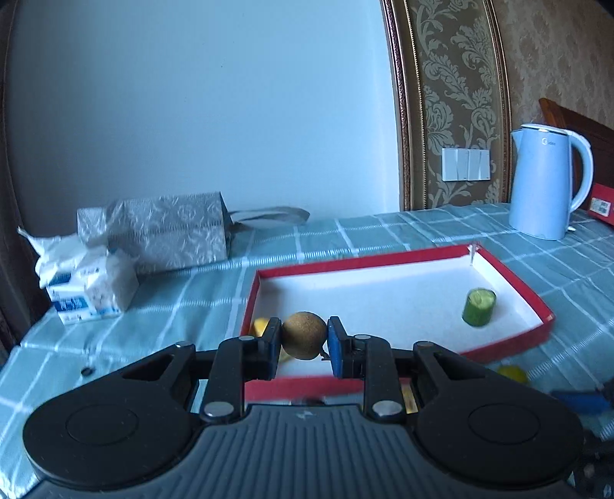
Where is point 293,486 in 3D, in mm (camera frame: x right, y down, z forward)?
(-2, 40, 38)

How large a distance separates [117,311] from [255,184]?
1.614 feet

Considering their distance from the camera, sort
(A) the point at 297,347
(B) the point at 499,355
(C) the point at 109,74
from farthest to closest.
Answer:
(C) the point at 109,74
(B) the point at 499,355
(A) the point at 297,347

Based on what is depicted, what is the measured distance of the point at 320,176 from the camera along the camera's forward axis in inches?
29.20

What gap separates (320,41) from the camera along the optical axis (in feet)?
1.95

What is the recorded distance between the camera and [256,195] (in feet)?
2.44

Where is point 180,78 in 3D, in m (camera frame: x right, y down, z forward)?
(-0.323, -0.466, 0.597)

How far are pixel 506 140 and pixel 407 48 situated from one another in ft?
1.33

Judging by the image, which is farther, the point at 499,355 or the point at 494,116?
the point at 494,116

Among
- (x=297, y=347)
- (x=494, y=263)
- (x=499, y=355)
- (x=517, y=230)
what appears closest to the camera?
(x=297, y=347)

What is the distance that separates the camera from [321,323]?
0.471 ft

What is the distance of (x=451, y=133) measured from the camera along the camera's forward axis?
0.64 metres

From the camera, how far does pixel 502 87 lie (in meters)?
0.59

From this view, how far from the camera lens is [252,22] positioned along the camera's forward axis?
1.825 feet

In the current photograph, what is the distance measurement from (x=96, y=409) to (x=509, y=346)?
0.941 ft

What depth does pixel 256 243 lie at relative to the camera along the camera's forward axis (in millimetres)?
541

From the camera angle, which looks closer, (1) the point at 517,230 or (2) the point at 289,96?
(1) the point at 517,230

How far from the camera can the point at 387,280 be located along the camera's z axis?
1.219 ft

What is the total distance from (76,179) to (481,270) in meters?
1.02

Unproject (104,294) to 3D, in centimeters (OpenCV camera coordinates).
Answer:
(-27.8, 5.4, 32.9)

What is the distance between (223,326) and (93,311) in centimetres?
21.5

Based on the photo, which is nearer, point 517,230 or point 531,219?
point 531,219

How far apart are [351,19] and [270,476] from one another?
2.839 ft
